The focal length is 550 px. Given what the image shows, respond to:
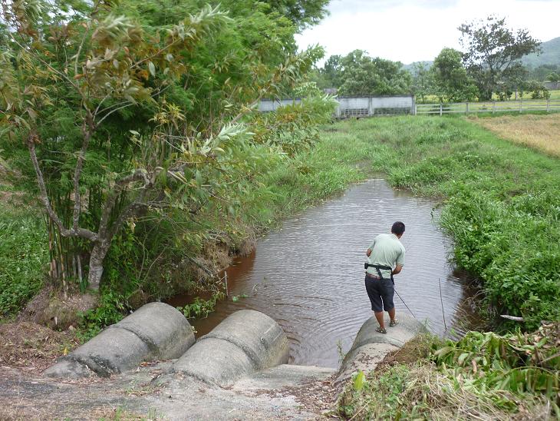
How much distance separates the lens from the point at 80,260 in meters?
8.57

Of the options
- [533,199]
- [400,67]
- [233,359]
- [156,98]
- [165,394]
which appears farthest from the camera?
[400,67]

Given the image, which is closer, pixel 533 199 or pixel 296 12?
pixel 533 199

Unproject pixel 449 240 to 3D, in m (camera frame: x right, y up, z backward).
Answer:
(4.06, -0.71, -13.26)

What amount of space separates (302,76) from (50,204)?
4.61 metres

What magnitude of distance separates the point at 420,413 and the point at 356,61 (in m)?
48.0

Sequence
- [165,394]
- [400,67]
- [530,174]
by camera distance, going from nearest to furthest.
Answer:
[165,394]
[530,174]
[400,67]

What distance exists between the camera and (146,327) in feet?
24.4

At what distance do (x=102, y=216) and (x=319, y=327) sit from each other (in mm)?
3900

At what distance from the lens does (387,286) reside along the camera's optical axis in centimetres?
721

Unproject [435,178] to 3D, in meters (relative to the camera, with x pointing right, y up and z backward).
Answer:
(5.81, 1.19, -20.67)

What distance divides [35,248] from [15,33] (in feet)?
15.0

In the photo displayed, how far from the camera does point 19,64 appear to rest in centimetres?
733

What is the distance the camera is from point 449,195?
17516mm

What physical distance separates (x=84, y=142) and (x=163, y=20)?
224 centimetres

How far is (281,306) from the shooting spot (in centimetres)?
1009

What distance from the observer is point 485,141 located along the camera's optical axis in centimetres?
2450

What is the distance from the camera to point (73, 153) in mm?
7781

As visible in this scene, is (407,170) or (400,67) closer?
(407,170)

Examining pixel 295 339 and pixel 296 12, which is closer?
pixel 295 339

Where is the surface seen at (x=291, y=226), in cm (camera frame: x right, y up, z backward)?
(34, -45, -1585)

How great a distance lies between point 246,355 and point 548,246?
211 inches

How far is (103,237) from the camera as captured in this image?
8320 mm
